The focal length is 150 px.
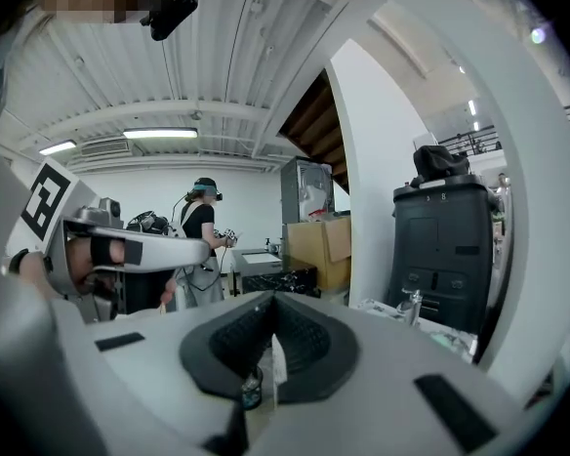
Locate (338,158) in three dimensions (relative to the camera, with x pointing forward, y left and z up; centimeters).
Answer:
(220.4, -88.0, 113.0)

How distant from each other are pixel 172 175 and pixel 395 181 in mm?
3662

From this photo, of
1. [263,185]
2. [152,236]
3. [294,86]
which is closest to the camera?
[152,236]

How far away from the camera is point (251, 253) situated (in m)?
1.539

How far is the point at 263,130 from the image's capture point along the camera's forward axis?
198.7 centimetres

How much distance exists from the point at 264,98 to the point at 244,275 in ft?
7.105

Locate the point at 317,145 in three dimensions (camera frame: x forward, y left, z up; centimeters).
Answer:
(223.6, -55.8, 138.6)

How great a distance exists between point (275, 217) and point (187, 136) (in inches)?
94.99

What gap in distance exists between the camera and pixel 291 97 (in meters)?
1.355

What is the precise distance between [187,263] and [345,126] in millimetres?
1221

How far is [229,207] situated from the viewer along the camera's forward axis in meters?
3.076

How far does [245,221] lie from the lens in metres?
3.201

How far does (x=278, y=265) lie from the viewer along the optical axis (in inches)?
41.31

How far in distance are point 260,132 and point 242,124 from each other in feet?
1.215

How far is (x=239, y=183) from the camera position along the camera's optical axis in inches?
124.96

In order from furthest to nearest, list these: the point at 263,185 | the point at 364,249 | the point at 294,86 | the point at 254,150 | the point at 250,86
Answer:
the point at 263,185 > the point at 254,150 > the point at 250,86 > the point at 294,86 > the point at 364,249

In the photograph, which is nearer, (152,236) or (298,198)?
(152,236)

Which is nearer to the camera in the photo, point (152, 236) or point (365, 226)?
point (152, 236)

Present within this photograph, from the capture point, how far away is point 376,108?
1038 millimetres

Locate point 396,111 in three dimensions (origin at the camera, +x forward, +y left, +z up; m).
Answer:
(1.264, -1.393, 1.404)

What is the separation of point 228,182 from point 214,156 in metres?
0.651

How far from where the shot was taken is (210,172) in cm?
289.3

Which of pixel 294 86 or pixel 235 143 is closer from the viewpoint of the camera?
pixel 294 86
